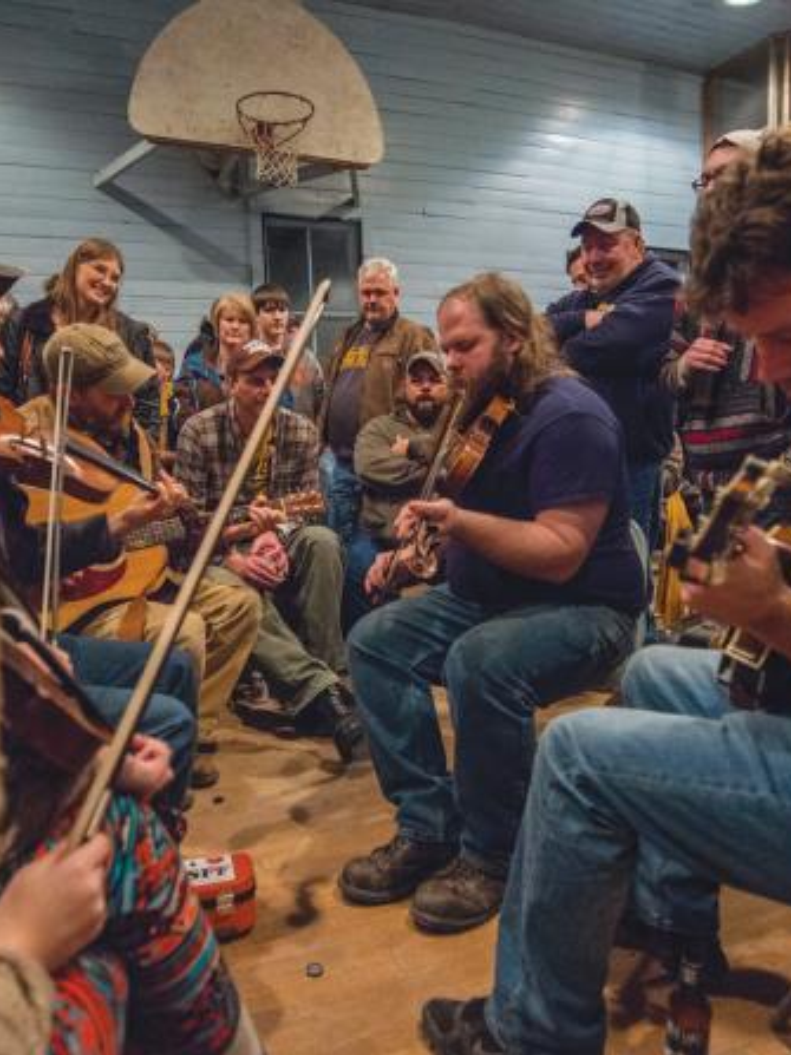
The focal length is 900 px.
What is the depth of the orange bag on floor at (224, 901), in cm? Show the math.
Edge pixels: (225, 852), (225, 941)
Actual span: about 22.2 cm
Apparent span = 941 - 852 = 89 px
Depth = focal length * actual span / apparent span = 900 * 22.2 / 89 = 224.5 cm
